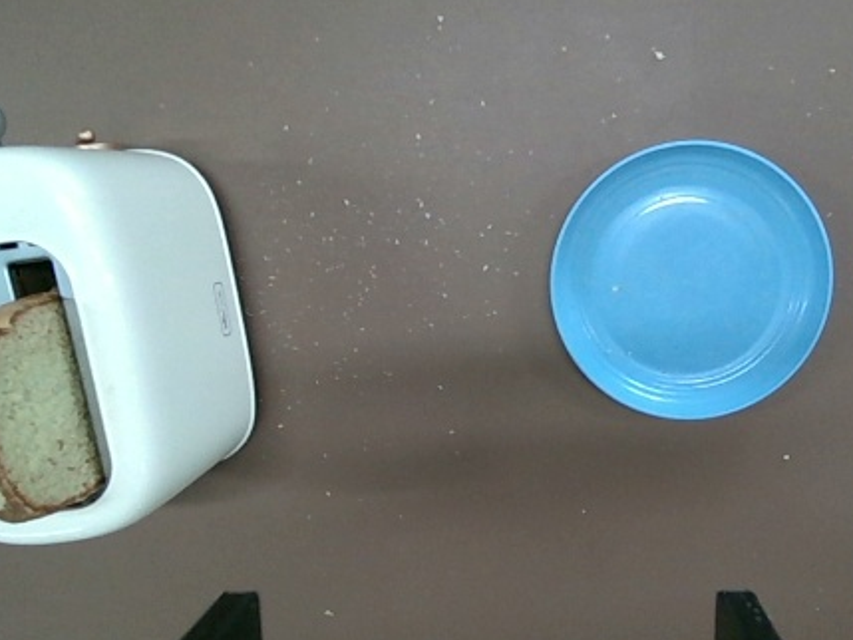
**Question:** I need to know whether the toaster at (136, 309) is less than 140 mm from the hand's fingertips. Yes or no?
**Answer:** no

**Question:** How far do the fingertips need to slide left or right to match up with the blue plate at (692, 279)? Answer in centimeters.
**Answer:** right 12.0

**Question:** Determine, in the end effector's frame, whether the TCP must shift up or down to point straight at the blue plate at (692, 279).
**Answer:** up

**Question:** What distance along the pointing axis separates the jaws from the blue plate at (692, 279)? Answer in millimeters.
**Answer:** 400

